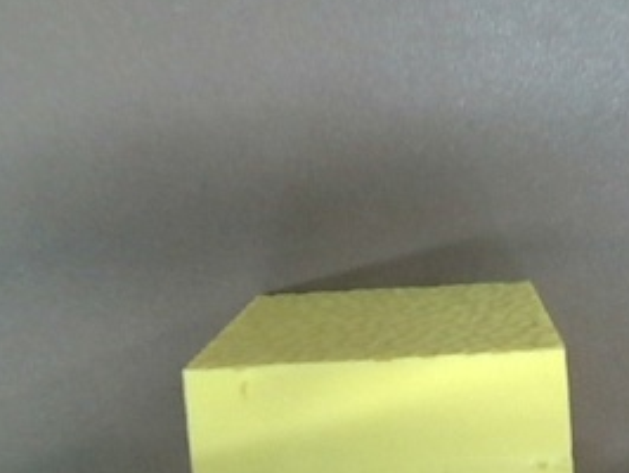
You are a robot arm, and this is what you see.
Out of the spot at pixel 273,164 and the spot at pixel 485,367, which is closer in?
spot at pixel 485,367
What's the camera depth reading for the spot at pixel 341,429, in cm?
13.0
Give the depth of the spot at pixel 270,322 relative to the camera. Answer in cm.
16.8
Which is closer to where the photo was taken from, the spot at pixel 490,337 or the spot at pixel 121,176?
spot at pixel 490,337
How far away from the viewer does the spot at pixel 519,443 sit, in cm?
12.6
